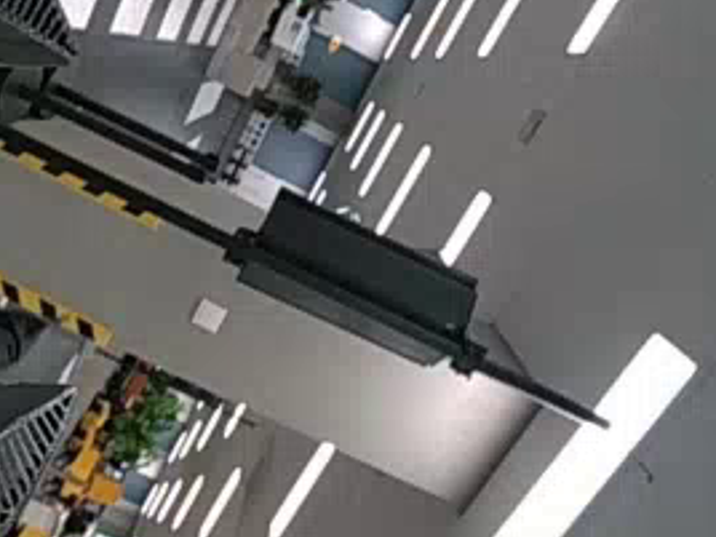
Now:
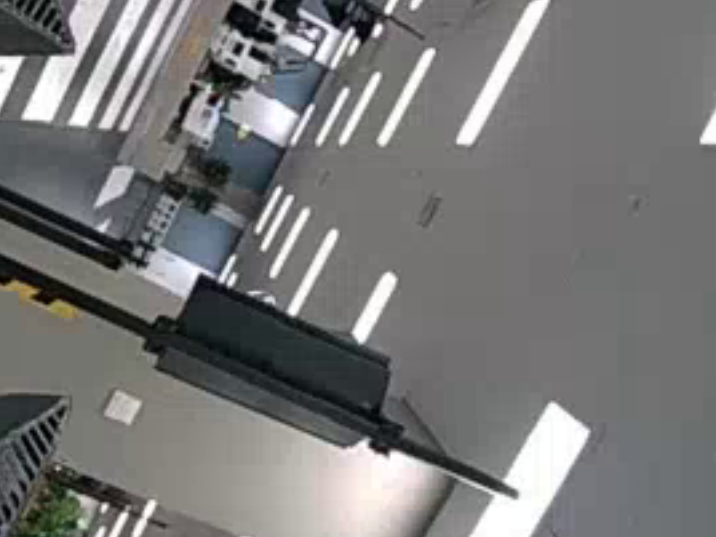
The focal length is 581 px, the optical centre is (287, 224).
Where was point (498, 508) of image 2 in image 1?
[585, 437]
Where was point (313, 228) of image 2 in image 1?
[405, 145]
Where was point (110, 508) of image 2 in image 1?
[205, 406]
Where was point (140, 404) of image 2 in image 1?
[225, 313]
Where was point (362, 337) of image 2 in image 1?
[450, 258]
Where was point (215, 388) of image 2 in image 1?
[295, 302]
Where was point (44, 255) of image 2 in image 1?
[134, 168]
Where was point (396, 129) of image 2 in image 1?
[500, 38]
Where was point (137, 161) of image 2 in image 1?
[226, 77]
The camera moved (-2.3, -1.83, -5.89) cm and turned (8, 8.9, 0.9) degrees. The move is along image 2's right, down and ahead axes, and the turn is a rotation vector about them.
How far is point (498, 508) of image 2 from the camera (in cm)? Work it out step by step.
In image 1: (585, 437)
Lens distortion: small
Corrected for the turn = (585, 437) rotated by (-8, -8.9, -0.9) degrees = (496, 513)
Disparity in y = 513 - 508 = 5 px, too small to triangulate
Estimated depth ≈ 231.0 cm
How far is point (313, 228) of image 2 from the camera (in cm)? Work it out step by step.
In image 1: (405, 145)
Lens distortion: small
Corrected for the turn = (405, 145) rotated by (-8, -8.9, -0.9) degrees = (312, 226)
Disparity in y = 226 - 228 = -2 px, too small to triangulate
Estimated depth ≈ 769.0 cm
